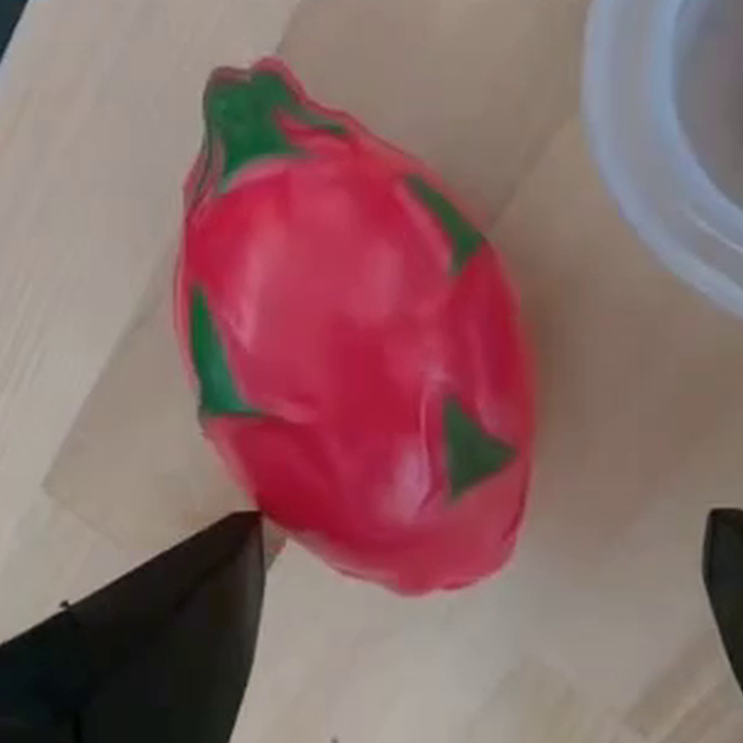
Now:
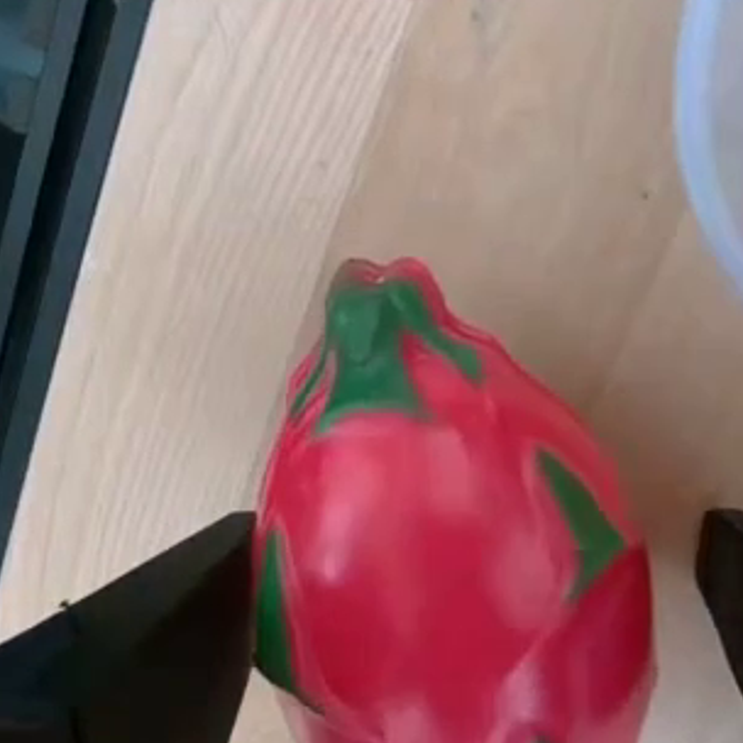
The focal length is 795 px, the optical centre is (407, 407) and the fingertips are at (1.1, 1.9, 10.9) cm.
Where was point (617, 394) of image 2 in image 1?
[502, 236]
